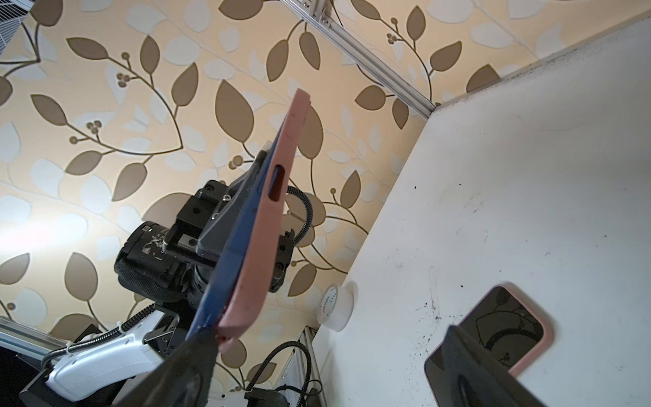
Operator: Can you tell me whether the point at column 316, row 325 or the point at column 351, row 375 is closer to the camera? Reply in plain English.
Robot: The point at column 351, row 375 is nearer.
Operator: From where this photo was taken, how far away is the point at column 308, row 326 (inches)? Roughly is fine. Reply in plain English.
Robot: 30 inches from the camera.
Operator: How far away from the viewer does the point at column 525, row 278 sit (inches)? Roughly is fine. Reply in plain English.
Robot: Close to 11 inches.
